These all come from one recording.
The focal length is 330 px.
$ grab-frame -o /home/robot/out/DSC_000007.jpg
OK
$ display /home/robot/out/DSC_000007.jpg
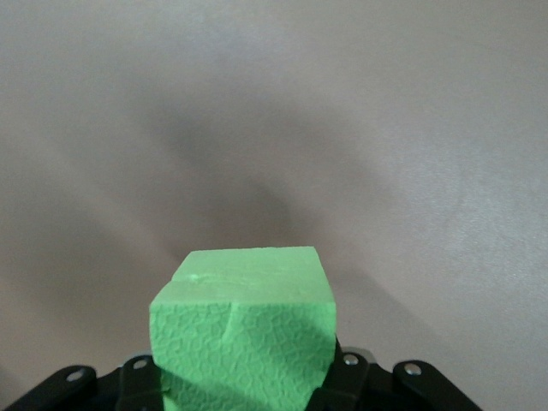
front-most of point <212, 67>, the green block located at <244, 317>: The green block located at <244, 317>
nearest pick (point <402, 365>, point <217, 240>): Point <402, 365>
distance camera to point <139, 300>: 263 mm
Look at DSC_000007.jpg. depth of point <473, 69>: 190 mm
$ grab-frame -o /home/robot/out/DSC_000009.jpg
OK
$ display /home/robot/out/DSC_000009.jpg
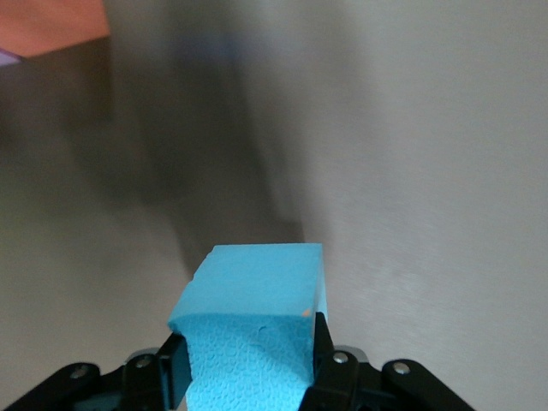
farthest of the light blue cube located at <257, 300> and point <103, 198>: Point <103, 198>
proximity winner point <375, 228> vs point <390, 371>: Point <390, 371>
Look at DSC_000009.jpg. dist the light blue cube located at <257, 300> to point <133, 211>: 131 mm
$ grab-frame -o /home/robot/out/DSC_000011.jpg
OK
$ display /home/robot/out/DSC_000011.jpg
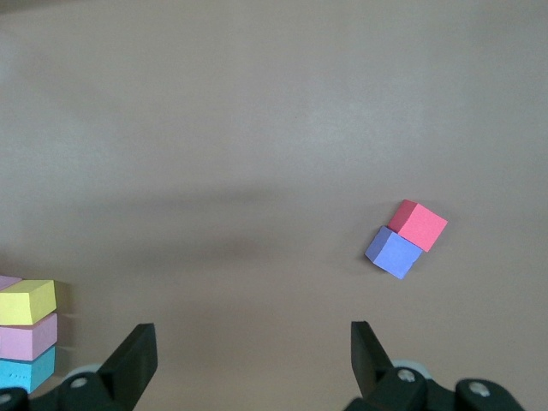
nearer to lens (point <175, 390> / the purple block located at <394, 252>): The purple block located at <394, 252>
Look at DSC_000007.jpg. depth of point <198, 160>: 235 mm
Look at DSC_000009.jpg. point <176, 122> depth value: 206 mm
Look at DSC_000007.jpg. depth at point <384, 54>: 199 mm
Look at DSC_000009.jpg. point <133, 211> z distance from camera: 216 mm
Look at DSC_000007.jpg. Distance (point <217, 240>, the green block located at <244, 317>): 138 mm
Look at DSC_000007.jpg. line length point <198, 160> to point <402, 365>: 181 mm
